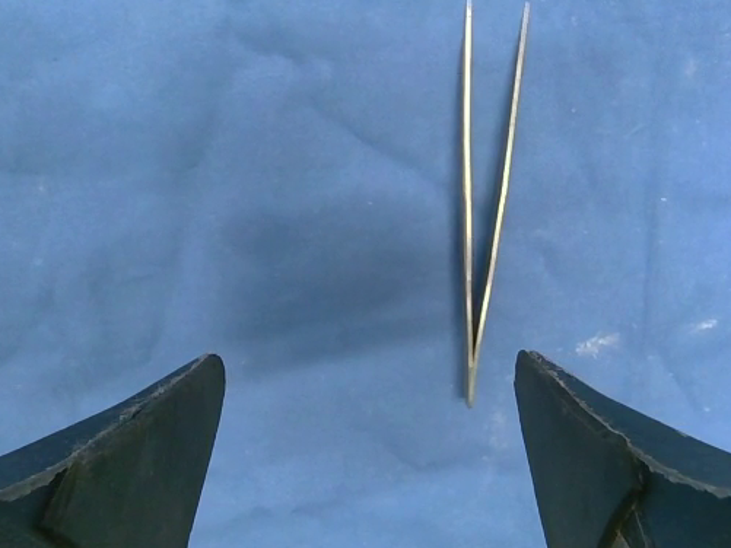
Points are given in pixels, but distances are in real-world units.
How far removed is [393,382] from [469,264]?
1.96 inches

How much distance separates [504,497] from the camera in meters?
0.22

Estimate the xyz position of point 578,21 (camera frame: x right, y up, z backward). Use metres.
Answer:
(0.063, 0.075, -0.162)

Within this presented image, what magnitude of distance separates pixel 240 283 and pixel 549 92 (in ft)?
0.37

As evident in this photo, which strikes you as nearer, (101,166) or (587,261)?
(101,166)

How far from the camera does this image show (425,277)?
0.19 meters

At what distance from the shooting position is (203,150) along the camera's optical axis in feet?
0.55

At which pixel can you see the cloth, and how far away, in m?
[146,133], 0.165 m

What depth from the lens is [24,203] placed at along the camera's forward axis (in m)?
0.17

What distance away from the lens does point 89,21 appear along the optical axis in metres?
0.15

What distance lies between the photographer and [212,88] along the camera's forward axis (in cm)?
16.2

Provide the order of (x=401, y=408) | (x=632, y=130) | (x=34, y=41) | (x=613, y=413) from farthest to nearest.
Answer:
(x=401, y=408)
(x=632, y=130)
(x=34, y=41)
(x=613, y=413)

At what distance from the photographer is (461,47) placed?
0.16 m

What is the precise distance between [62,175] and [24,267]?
32 millimetres

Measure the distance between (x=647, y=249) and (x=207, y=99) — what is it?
0.493 ft

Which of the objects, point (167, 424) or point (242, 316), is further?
point (242, 316)

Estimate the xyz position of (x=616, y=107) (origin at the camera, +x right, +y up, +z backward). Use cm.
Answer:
(7.9, 5.2, -17.2)

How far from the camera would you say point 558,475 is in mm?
110
